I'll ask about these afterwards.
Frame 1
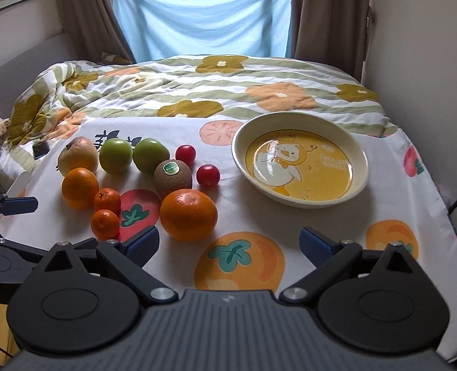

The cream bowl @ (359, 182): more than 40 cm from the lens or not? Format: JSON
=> {"estimate": false}
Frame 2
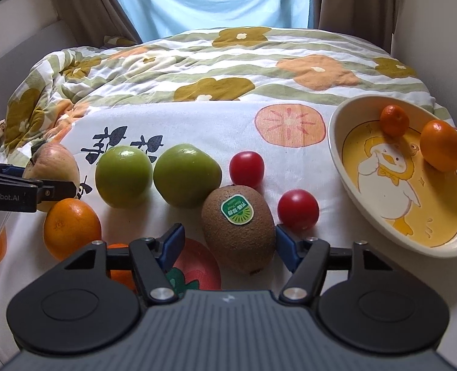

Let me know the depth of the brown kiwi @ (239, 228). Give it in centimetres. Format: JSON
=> {"estimate_cm": 14.0}
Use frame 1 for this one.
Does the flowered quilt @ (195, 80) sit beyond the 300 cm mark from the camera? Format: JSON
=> {"estimate": false}
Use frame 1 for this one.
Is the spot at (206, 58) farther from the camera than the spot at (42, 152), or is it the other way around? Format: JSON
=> {"estimate": "spot at (206, 58)"}
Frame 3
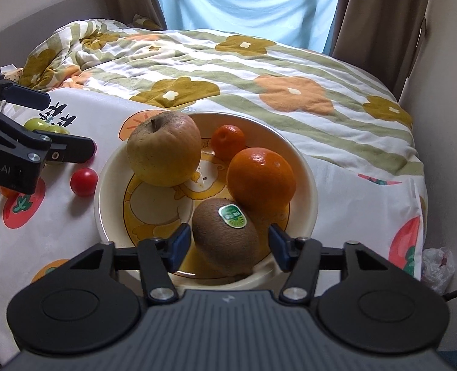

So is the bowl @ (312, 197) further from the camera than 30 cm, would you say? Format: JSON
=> {"estimate": false}
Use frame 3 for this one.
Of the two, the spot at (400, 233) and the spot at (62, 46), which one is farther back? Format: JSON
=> {"estimate": "spot at (62, 46)"}
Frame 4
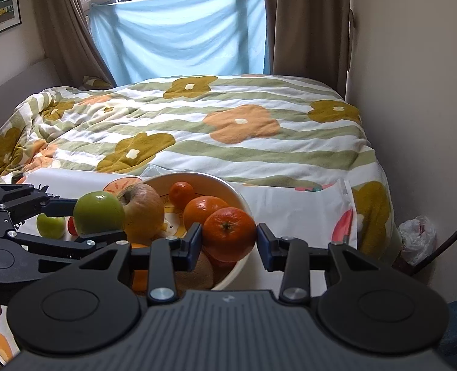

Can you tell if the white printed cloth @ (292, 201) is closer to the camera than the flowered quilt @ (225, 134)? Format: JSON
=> {"estimate": true}
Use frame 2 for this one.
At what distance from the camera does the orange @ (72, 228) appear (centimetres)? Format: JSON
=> {"estimate_cm": 14.0}
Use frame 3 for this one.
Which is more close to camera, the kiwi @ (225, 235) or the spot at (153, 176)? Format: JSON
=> {"estimate": "kiwi @ (225, 235)"}
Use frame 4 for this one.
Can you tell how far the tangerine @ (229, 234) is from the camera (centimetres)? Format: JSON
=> {"estimate_cm": 13.0}
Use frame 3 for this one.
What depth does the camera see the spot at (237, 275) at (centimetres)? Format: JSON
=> {"estimate_cm": 14.2}
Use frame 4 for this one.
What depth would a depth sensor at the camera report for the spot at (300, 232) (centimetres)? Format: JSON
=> {"estimate_cm": 28.6}
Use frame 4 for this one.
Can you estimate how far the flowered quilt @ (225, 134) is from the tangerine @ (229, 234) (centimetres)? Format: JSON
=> {"estimate_cm": 68.7}
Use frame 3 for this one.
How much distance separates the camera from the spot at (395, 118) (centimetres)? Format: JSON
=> {"estimate_cm": 64.1}
